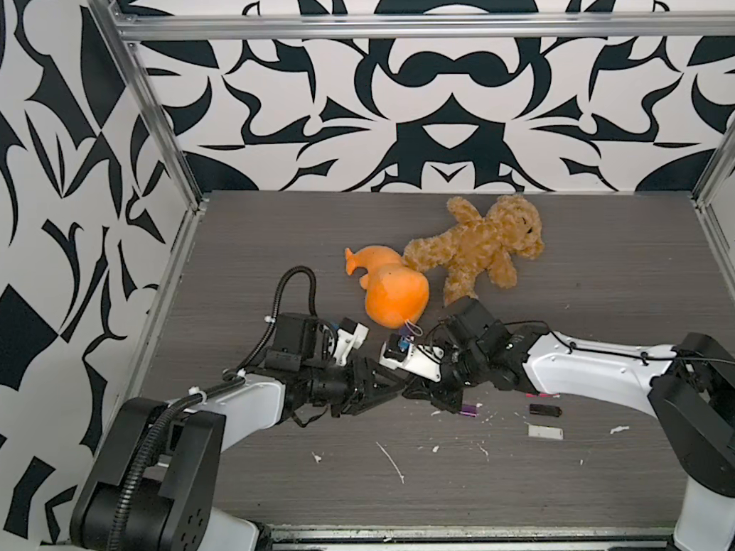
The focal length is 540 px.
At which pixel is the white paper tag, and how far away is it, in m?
(557, 433), 0.885 m
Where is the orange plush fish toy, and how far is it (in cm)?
(398, 293), 96.2 cm
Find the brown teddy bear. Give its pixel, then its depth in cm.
(491, 240), 106.1 cm
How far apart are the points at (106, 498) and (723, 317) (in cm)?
105.6
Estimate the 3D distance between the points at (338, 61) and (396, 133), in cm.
19.9
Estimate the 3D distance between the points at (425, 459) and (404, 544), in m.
0.126
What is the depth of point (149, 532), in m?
0.432
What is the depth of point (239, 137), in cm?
114.0
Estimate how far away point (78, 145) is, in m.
0.873
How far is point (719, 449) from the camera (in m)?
0.475
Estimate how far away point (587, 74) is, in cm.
104.3
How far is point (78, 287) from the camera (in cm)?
88.2
